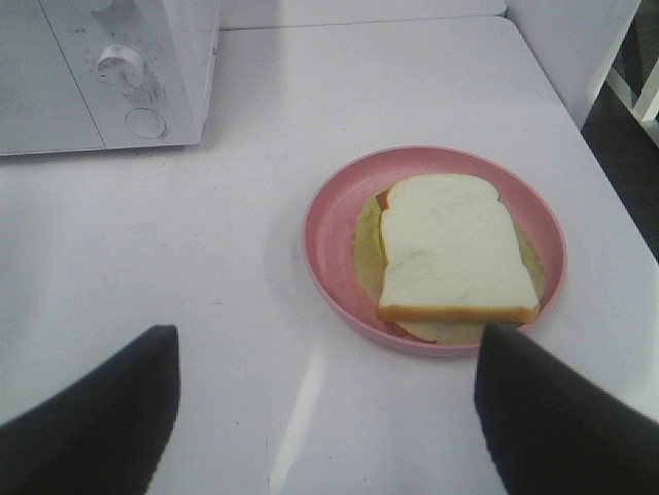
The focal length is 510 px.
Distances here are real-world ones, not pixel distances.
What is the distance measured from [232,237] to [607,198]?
1.141 feet

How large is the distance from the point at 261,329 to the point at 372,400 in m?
0.100

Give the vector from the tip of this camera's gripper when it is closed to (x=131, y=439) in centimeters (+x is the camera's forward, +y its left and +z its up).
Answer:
(-2.8, 3.6, -0.6)

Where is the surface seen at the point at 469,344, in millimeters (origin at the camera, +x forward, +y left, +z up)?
(360, -97, -82)

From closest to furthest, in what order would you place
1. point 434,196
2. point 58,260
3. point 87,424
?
point 87,424, point 434,196, point 58,260

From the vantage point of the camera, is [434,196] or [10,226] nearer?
[434,196]

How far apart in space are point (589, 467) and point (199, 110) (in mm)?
485

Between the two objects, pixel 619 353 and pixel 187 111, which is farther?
pixel 187 111

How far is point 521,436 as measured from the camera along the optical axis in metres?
0.099

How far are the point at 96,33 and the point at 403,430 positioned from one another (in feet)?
1.255

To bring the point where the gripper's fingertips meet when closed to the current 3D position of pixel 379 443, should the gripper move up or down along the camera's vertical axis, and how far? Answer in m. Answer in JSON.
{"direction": "down", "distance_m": 0.112}

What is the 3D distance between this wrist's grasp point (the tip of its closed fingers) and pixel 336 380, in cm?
26.3

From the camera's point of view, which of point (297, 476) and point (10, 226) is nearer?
point (297, 476)

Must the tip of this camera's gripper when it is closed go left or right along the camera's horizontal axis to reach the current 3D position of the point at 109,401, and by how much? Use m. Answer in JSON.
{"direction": "left", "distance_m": 0.036}

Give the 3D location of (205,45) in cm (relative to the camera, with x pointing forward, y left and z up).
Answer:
(55.9, 13.4, 19.6)

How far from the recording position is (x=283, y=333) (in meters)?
0.396

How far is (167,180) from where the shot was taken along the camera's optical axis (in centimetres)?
50.5

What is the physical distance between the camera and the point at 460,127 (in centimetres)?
55.0

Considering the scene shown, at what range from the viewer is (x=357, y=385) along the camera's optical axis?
36.8 centimetres

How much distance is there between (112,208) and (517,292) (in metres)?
0.362

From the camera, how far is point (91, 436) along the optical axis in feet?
0.252

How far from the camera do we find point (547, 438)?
0.294ft

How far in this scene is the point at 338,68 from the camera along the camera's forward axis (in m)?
0.625

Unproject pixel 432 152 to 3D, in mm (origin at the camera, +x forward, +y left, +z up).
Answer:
(484, -97, 71)

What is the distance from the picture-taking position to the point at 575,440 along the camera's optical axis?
81 millimetres

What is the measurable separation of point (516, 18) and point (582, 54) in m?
0.170

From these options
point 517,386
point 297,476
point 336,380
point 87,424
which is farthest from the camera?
point 336,380
